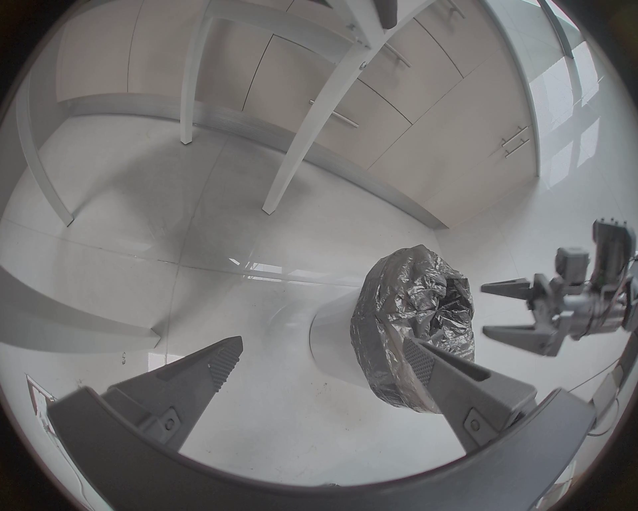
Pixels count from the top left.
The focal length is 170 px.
Input: Work out how far the surface at (393, 181) is from the surface at (318, 157). Report lengths in centimetres. A rough figure will do. Format: JSON
Output: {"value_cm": 31}
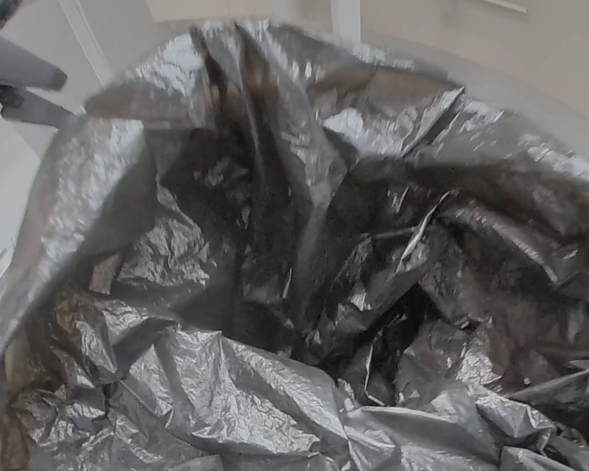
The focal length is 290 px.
Input: Work out how far the surface at (586, 112) is from the surface at (568, 95). Report lengths in centimetres. A rough figure will do. Format: JSON
Output: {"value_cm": 4}
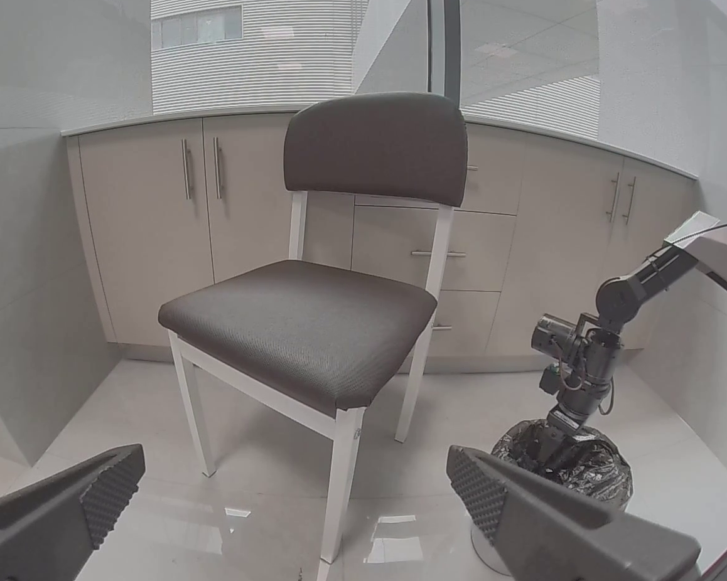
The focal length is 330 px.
Input: Work out how far the surface at (549, 47) is from the surface at (242, 224). Report lengths in centimetres. A rough figure will do. Format: JSON
Output: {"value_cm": 140}
